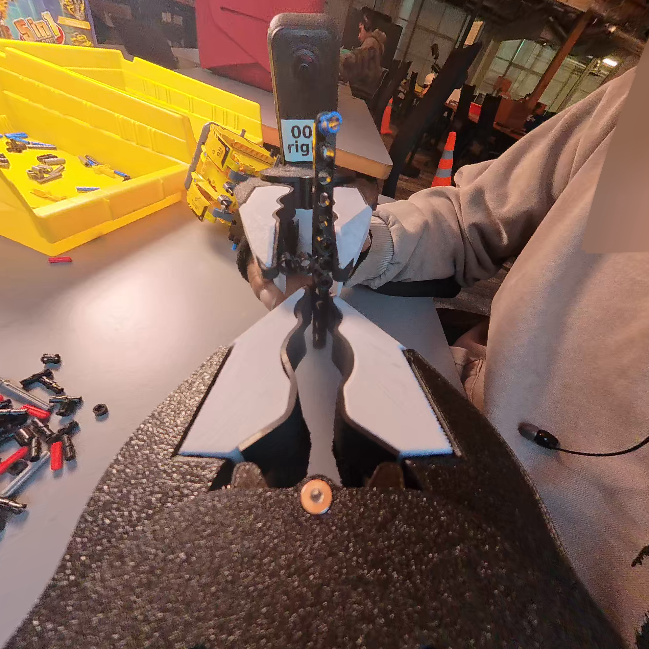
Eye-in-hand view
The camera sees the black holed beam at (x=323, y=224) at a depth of 109 millimeters.
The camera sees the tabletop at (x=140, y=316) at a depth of 246 millimeters.
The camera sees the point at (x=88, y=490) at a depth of 156 millimeters.
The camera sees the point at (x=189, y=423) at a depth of 70 millimeters.
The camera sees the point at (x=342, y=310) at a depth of 119 millimeters.
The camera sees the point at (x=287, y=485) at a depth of 184 millimeters.
